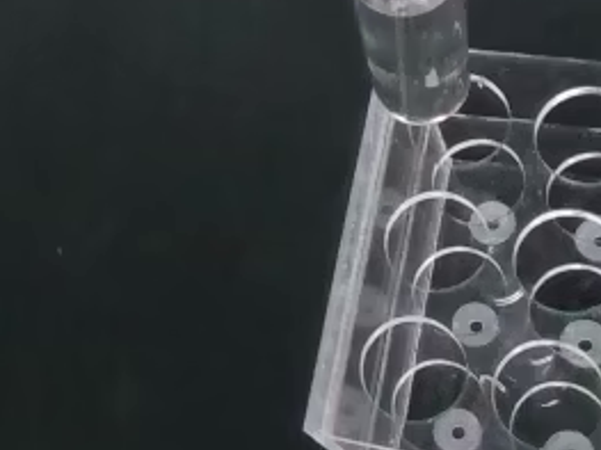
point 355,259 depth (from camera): 26.6 centimeters
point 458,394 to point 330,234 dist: 5.0 centimeters
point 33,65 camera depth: 37.9 centimeters
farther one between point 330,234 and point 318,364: point 330,234
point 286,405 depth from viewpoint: 33.7 centimeters
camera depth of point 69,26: 38.0 centimeters
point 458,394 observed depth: 32.4 centimeters
